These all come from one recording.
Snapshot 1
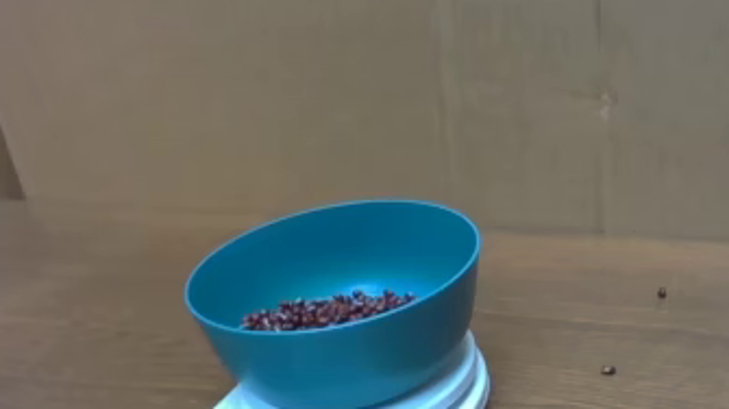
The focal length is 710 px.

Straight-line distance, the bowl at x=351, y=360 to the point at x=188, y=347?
approximately 25.6 cm
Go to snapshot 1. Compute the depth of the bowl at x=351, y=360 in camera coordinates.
approximately 33.6 cm
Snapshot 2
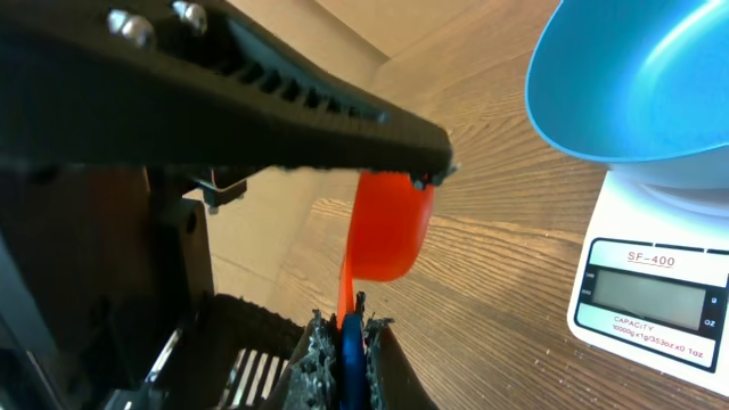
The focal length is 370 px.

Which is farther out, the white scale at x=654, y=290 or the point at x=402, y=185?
the white scale at x=654, y=290
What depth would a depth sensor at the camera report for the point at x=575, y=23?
approximately 23.0 cm
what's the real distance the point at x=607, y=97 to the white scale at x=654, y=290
approximately 12.0 cm
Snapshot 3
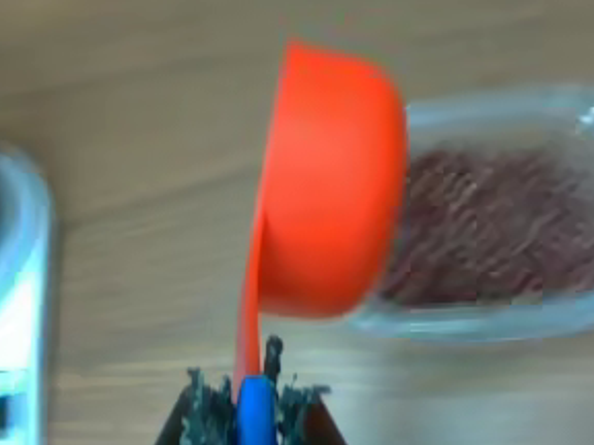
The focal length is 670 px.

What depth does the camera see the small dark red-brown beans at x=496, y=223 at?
approximately 34.7 cm
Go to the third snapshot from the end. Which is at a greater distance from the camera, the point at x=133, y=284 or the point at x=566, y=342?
the point at x=133, y=284
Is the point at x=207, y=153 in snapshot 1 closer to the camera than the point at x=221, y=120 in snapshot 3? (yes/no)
no
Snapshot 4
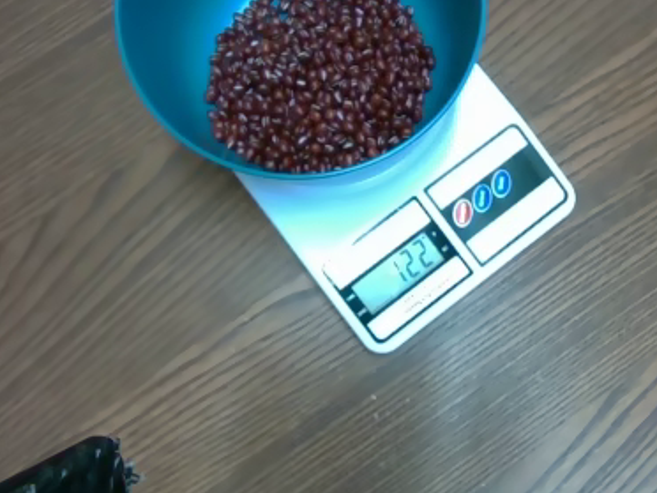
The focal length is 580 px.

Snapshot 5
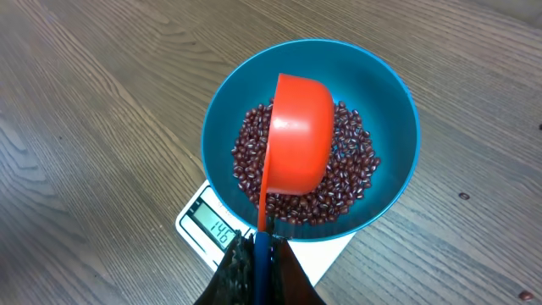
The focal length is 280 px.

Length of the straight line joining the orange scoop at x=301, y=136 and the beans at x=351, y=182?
approximately 14.1 cm
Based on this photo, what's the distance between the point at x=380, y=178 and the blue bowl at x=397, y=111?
approximately 5.8 cm
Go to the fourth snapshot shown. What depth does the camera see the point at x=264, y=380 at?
approximately 34.2 cm
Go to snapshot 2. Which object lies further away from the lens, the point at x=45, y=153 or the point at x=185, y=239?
the point at x=185, y=239
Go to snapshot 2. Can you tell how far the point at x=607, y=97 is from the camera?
approximately 23.2 cm
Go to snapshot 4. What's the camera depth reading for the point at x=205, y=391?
approximately 34.5 cm
